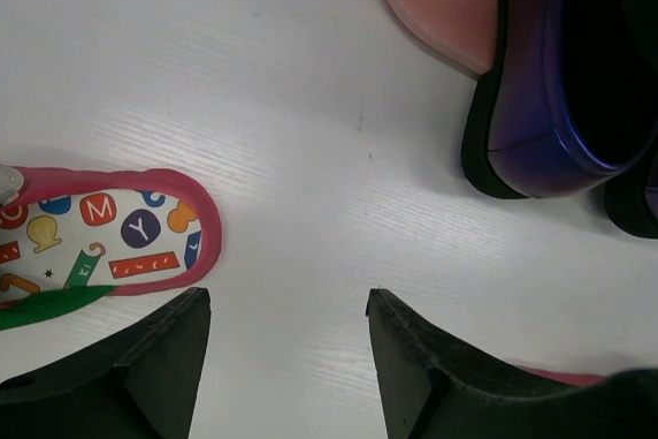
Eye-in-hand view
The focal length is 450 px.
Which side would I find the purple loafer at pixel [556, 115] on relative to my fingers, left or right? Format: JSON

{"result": "right"}

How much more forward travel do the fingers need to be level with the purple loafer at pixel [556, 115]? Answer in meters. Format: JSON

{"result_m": 0.13}

